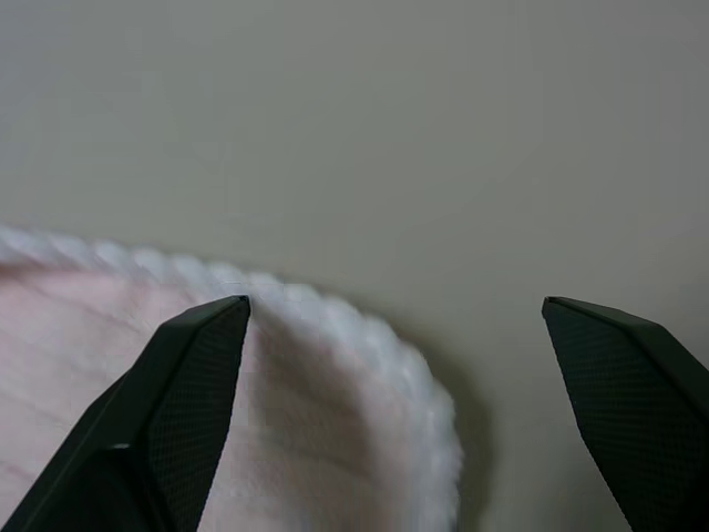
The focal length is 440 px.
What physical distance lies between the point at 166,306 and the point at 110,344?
0.63 inches

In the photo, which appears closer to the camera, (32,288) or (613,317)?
(613,317)

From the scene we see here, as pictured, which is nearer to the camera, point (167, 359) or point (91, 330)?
point (167, 359)

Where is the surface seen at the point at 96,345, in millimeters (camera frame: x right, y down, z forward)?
(-62, 20, 106)

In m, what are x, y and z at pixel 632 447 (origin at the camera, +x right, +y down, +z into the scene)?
(0.046, 0.030, 0.071)

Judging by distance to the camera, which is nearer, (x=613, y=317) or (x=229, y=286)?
(x=613, y=317)

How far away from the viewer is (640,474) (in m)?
0.068

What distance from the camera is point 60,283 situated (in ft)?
0.369

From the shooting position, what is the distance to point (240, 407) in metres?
0.101

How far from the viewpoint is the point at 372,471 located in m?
0.096

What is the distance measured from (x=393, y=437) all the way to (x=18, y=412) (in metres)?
0.090

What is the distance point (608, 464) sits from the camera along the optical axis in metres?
0.075

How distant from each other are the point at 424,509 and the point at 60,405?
88mm

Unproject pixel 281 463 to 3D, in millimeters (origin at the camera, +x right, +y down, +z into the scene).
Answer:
(-15, 44, 96)

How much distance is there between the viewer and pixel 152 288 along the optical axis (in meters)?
0.110

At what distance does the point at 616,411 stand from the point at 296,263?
0.245ft

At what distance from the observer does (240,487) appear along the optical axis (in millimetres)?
96

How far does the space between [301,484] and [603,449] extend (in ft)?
0.198

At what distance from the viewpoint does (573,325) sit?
0.087 meters

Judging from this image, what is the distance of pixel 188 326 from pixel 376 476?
0.053 m

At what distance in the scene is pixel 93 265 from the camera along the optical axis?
0.113m
